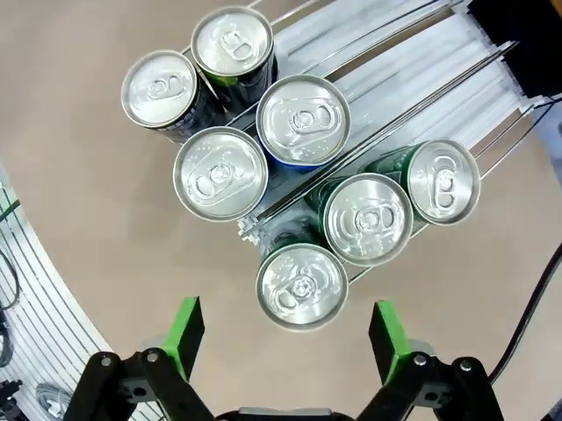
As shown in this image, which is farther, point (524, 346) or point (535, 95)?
point (524, 346)

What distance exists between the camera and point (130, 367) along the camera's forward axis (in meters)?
0.092

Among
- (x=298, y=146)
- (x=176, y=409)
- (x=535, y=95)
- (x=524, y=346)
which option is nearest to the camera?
(x=176, y=409)

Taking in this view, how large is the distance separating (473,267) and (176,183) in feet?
1.079

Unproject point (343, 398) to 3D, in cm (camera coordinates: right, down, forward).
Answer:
(7.7, 21.6, 33.1)

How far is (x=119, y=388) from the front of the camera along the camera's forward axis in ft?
0.278

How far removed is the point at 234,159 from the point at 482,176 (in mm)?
293

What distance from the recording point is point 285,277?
0.171 m

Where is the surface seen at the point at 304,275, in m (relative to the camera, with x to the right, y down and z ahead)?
(0.014, 0.031, 0.171)

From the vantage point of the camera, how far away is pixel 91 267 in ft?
1.032

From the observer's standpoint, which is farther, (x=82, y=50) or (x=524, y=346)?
(x=524, y=346)

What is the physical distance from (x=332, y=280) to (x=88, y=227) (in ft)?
0.926

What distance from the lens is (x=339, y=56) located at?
0.290 meters

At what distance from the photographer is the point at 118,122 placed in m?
0.301

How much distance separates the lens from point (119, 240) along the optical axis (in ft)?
1.025

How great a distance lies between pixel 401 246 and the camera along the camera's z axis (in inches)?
6.76

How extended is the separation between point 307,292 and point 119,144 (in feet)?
0.846

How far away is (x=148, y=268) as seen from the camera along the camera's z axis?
315mm

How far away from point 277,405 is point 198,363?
10.8 cm

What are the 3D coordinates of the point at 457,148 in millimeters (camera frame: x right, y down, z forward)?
(107, -42, 166)

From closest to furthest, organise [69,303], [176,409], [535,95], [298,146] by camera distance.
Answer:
1. [176,409]
2. [298,146]
3. [535,95]
4. [69,303]

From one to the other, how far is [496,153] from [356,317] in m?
0.251
